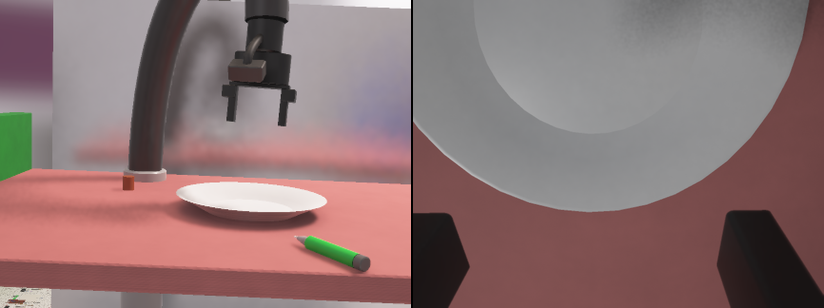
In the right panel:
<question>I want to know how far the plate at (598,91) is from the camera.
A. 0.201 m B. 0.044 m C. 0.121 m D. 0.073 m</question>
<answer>A</answer>
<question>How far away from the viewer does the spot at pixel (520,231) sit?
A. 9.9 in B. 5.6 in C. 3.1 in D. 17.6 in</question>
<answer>A</answer>
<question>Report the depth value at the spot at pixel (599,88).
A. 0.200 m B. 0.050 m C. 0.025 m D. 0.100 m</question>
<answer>A</answer>
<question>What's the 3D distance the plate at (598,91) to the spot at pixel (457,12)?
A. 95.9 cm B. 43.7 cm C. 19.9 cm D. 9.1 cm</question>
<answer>D</answer>
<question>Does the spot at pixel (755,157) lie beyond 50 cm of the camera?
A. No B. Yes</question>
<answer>A</answer>
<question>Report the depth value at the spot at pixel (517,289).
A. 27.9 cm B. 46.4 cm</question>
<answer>A</answer>
